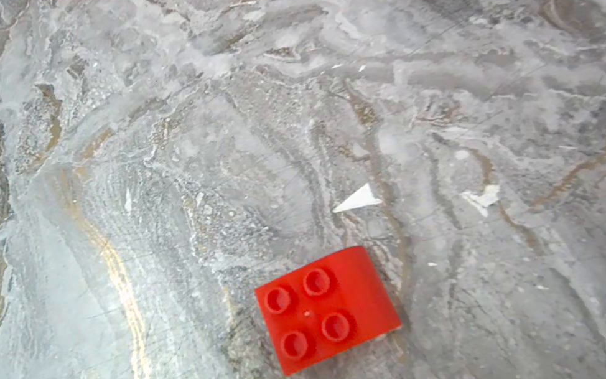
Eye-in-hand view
The surface at (x=375, y=368) is at a depth of 169 mm.
Relative to the camera, the surface at (x=46, y=259) sits at a depth of 199 mm.
The distance from the camera to the surface at (x=91, y=332) is 185 mm.
The distance from the camera to the surface at (x=65, y=58) comes out to 238 mm.
Taking the surface at (x=456, y=254) as the reference, the surface at (x=189, y=30) is farther away by 53 mm.
